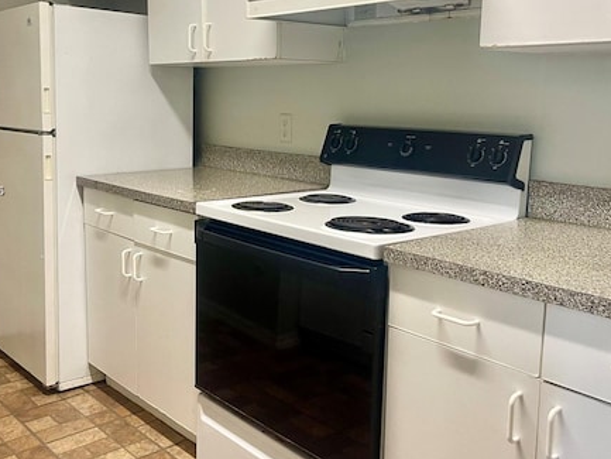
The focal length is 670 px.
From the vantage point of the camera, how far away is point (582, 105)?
1.80 m

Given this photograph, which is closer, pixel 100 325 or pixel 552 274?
pixel 552 274

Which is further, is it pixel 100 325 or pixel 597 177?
pixel 100 325

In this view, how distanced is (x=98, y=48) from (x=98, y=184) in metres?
0.55

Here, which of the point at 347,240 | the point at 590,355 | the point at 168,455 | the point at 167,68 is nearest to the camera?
the point at 590,355

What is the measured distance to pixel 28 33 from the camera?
8.25ft

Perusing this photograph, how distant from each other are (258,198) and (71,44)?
1.03m

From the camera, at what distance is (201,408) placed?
2146 mm

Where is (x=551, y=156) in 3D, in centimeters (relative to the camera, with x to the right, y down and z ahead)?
(68, -21, 188)

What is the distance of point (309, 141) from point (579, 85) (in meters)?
1.07

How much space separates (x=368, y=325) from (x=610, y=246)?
0.59 meters

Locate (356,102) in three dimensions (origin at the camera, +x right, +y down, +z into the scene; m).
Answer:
(0.18, -0.46, 2.38)

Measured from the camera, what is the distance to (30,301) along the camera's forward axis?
2774 millimetres

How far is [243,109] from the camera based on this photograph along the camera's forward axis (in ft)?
9.42

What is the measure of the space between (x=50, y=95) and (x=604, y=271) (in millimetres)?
2040

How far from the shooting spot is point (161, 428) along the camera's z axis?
98.0 inches

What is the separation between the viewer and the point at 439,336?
1.47 metres

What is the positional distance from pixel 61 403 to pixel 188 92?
1416 mm

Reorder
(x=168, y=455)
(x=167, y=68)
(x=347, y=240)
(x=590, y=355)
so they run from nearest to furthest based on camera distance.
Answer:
(x=590, y=355)
(x=347, y=240)
(x=168, y=455)
(x=167, y=68)

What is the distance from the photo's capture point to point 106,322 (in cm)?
266

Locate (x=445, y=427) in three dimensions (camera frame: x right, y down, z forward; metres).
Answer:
(0.30, 0.43, 1.49)

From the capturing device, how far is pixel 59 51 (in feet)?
8.15

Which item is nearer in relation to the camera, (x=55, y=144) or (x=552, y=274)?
(x=552, y=274)
